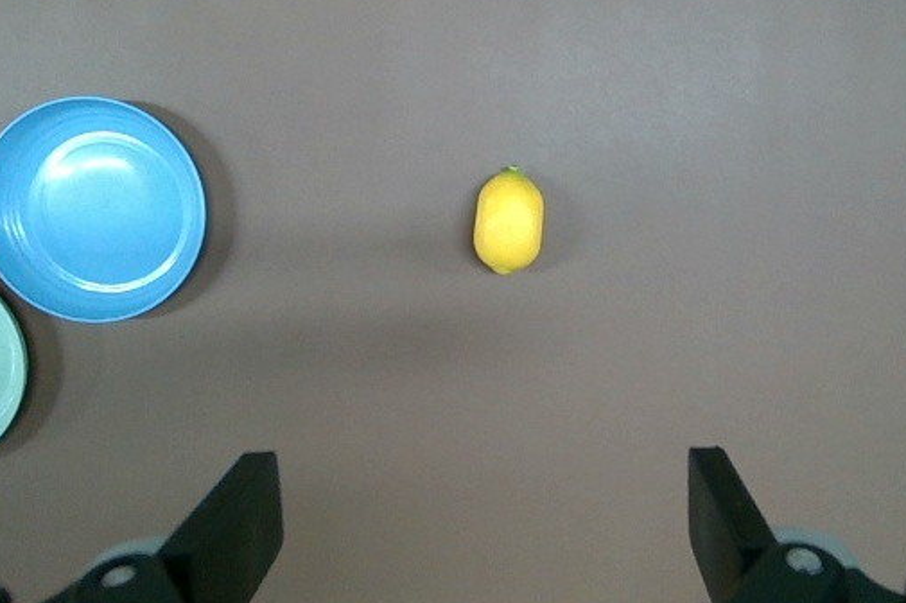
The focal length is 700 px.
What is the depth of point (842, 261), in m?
0.642
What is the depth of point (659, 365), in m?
0.647
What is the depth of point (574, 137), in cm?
62.8
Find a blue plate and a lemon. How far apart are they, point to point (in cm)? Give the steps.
Blue plate: at (90, 192), depth ≈ 61.4 cm
Lemon: at (510, 207), depth ≈ 57.5 cm
Offset in the image plane ≈ 37.6 cm
Depth offset = 61.4 − 57.5 = 3.9 cm
Total distance = √(offset in the image plane² + depth offset²) = √(37.6² + 3.9²) = 37.8 cm
